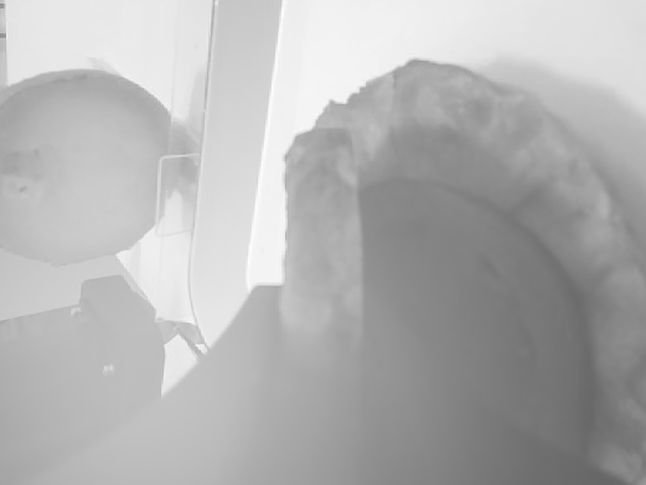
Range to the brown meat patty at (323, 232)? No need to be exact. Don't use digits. ten centimetres
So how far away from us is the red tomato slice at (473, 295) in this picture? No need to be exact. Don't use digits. fourteen centimetres
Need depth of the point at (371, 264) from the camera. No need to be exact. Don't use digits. sixteen centimetres
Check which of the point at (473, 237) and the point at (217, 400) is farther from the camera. the point at (473, 237)
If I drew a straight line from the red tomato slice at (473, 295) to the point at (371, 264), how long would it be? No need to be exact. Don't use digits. three centimetres
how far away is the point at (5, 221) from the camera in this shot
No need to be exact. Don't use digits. twenty-seven centimetres
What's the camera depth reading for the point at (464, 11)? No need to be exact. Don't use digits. sixteen centimetres
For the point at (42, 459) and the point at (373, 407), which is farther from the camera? the point at (42, 459)
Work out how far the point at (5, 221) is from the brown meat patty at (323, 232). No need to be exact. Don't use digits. twenty-two centimetres
